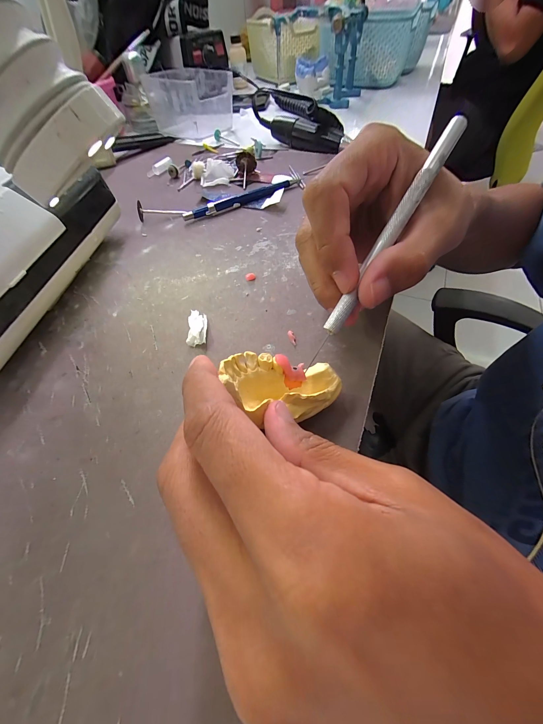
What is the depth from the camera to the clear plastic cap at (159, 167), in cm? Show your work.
Opposite edges: (147, 175), (172, 160)
True size across the view ≈ 3.6 cm
Size in pixels = √((172 - 147)² + (175 - 160)²) = 29 px
Focal length ≈ 260 px
Distance from the camera = focal length × true size / size in pixels = 260 × 3.6 / 29 = 32.3 cm
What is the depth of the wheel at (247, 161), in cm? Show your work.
Opposite edges: (247, 151), (247, 174)
True size across the view ≈ 2.7 cm
Size in pixels = 174 - 151 = 23 px
Distance from the camera = focal length × true size / size in pixels = 260 × 2.7 / 23 = 30.5 cm
